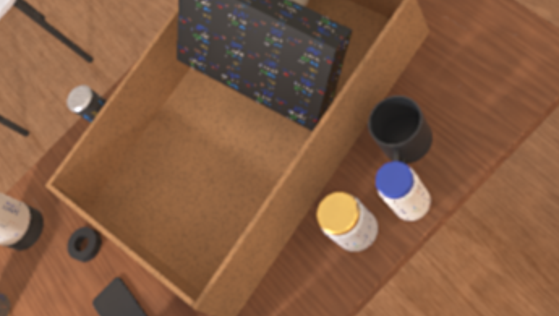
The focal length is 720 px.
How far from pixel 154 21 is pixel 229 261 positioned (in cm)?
190.4

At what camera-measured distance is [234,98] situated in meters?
1.355

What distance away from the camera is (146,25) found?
9.307 ft

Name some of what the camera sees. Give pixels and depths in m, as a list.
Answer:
- mug [399,127]: 1.195 m

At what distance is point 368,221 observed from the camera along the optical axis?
43.35 inches

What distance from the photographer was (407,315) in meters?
2.017

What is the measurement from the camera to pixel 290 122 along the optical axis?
50.58 inches

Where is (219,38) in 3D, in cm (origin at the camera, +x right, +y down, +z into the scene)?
(-9.9, -19.9, 119.7)

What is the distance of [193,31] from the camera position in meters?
1.220

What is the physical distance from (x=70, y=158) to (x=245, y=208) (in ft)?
1.075

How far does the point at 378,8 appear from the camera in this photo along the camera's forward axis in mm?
1277

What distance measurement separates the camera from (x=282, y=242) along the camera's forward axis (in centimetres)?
119.5

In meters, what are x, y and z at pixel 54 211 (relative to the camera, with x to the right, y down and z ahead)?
(-0.438, 0.104, 1.430)

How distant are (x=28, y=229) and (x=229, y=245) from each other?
0.416 meters
